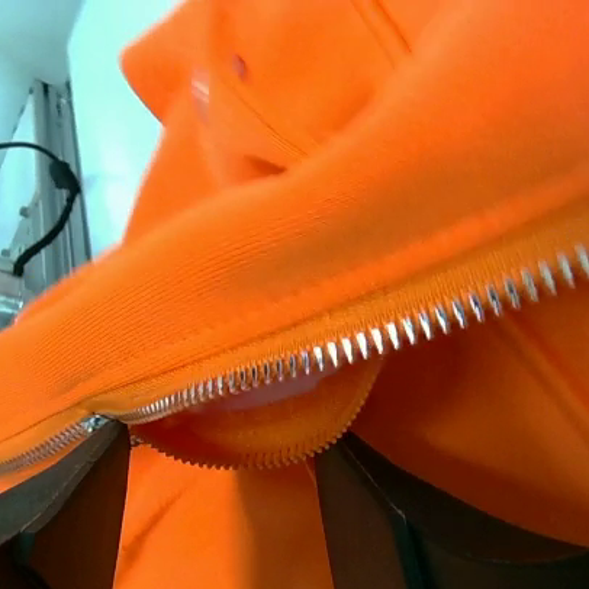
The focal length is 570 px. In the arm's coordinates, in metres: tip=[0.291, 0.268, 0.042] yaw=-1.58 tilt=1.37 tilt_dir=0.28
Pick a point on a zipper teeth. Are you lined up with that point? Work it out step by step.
Zipper teeth: at (380, 341)
Going straight down, the gripper lands at: (220, 438)
Offset right in the picture ≈ 0.059 m
Offset up in the picture ≈ 0.006 m
Picture right, in the arm's axes = (cos(yaw), sin(yaw)) = (cos(-1.58), sin(-1.58)) = (-0.009, -1.000)
Picture up, in the arm's axes = (-sin(yaw), cos(yaw)) = (1.000, -0.009)
Move = offset right · picture right + offset up · picture up = 0.059 · (-0.009, -1.000) + 0.006 · (1.000, -0.009) = (0.005, -0.059) m
New position = tip + move = (0.291, 0.268) + (0.005, -0.059) = (0.296, 0.209) m
Length of the move = √(0.005² + (-0.059)²) = 0.059 m
Lined up (within 0.02 m)? 0.059 ≥ 0.02, so no
